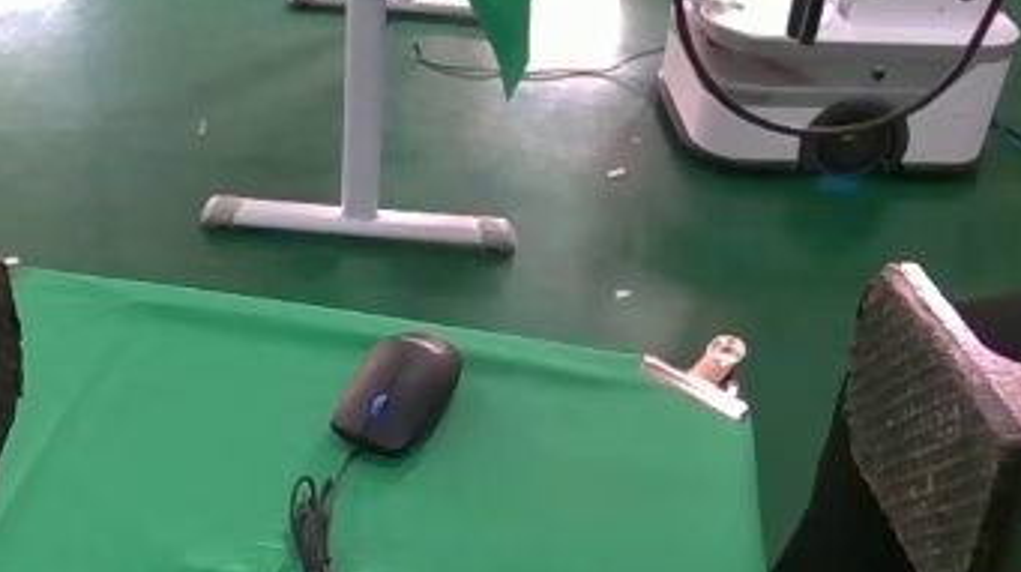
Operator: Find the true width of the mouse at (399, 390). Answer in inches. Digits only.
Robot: 2.3
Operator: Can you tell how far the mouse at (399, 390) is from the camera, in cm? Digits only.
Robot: 80.3
